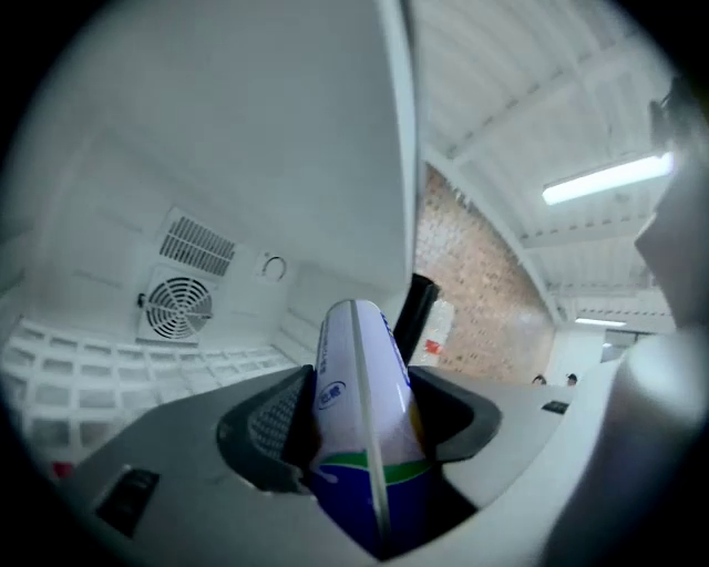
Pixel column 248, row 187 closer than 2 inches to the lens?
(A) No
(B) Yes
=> (A) No
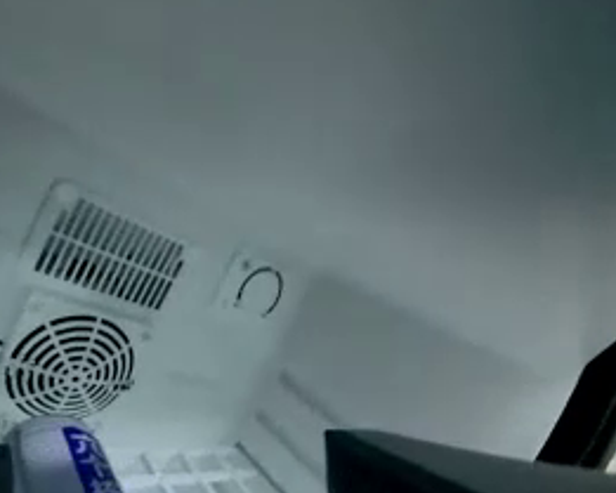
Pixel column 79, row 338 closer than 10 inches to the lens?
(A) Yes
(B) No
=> (A) Yes
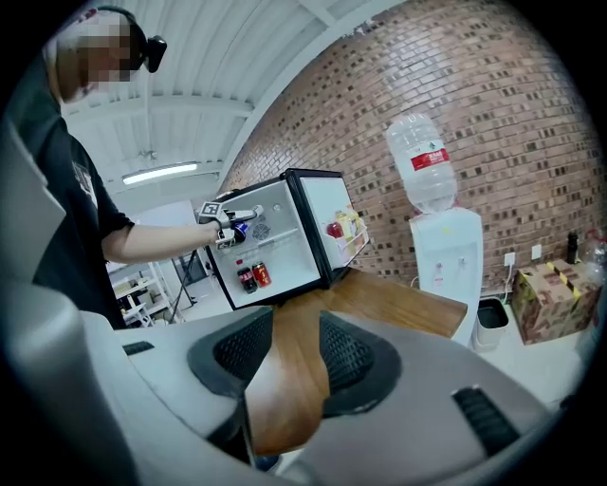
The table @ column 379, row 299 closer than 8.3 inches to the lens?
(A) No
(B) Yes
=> (A) No
